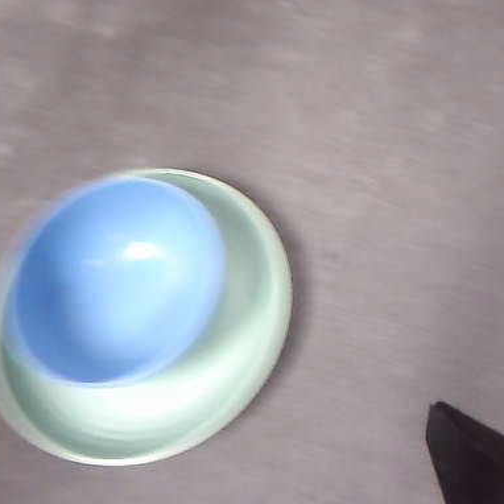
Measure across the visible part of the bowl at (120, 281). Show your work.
Actual size ≈ 13.4 cm
Edges: (94, 386), (136, 176)
Apparent size = √((136 - 94)² + (386 - 176)²) = 214 px
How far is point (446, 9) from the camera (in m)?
0.437
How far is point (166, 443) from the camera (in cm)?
35.8
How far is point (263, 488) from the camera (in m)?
0.343
